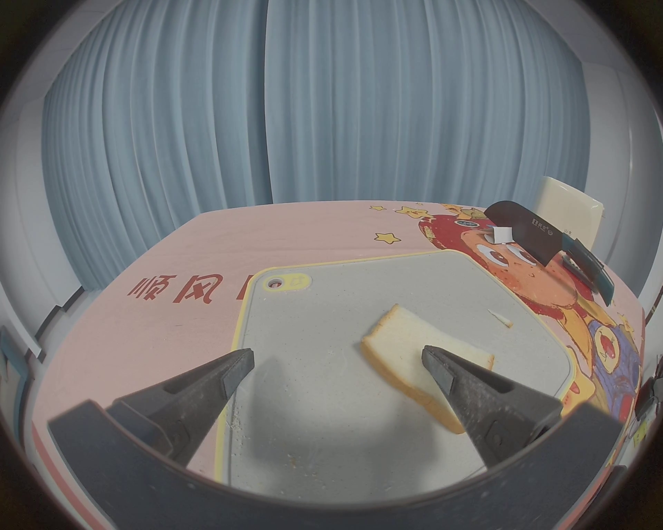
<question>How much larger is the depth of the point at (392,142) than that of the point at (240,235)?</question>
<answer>46.8cm.</answer>
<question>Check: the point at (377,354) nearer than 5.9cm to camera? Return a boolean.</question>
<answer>False</answer>
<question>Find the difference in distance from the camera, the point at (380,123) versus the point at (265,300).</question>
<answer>55.4cm.</answer>
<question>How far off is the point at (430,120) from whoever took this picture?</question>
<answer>67.4cm.</answer>
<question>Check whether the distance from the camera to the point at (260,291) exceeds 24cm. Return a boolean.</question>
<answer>False</answer>
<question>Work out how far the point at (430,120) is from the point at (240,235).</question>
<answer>101.1cm.</answer>
